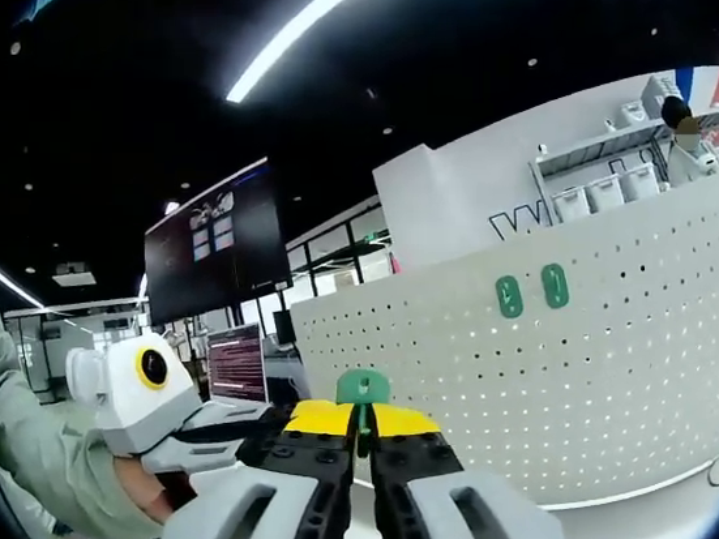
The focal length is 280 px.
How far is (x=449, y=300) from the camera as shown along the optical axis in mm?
301

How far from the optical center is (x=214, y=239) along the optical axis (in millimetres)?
684

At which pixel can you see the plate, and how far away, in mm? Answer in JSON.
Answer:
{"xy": [577, 384], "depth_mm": 204}

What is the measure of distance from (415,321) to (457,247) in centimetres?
242.6

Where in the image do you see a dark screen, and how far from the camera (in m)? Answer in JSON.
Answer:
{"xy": [212, 248], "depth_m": 0.685}

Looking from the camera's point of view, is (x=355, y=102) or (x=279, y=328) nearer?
(x=355, y=102)

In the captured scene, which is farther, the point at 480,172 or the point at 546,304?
the point at 480,172

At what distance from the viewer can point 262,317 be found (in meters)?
5.700

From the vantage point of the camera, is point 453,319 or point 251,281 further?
point 251,281

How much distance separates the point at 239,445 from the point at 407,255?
9.450 ft

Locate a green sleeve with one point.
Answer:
(29, 450)

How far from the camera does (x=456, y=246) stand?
2.577 meters

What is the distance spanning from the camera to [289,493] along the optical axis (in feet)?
0.148

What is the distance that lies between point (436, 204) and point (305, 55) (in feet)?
6.116

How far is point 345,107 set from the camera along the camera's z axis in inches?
89.98

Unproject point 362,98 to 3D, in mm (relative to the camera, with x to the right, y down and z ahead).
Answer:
(29, -1578, 2202)

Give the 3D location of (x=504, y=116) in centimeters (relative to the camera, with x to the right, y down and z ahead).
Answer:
(152.7, -161.7, 230.2)

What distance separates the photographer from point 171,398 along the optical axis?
0.127m

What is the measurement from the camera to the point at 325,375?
0.446 meters

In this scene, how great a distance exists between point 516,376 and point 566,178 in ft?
8.600
